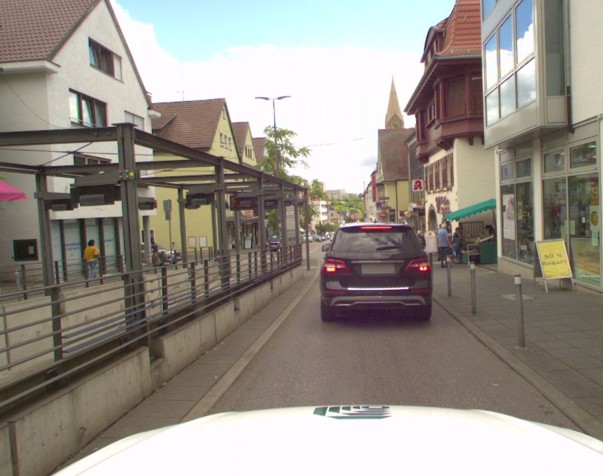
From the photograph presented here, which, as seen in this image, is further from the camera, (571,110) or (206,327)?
(571,110)

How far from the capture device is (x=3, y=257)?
64.5ft

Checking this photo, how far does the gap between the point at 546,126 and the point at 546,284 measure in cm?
341

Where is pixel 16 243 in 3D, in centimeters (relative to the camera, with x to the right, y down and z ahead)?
(-1105, 18, 1953)

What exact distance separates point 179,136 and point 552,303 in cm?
3646

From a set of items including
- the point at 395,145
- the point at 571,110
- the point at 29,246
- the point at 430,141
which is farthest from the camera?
the point at 395,145

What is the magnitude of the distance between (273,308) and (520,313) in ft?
15.4

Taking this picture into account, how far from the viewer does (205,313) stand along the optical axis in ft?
20.8

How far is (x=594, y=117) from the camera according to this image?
8.56 metres

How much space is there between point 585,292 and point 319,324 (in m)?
5.63

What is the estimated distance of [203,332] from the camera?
610 centimetres

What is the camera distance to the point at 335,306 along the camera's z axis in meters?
7.96

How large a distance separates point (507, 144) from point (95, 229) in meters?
18.2

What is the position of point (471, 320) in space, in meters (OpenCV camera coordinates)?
(2.83, 1.35, 7.47)

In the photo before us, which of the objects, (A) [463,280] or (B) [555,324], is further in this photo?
(A) [463,280]

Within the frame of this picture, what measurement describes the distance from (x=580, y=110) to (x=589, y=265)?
333cm

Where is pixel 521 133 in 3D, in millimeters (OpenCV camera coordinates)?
(5250, -2449, 10531)

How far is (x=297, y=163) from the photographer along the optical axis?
25627mm

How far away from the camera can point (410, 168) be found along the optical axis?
5284 cm

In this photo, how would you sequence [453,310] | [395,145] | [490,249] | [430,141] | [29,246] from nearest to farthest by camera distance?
[453,310] → [490,249] → [29,246] → [430,141] → [395,145]

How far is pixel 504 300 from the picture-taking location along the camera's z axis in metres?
9.15

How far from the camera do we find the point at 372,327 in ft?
24.2
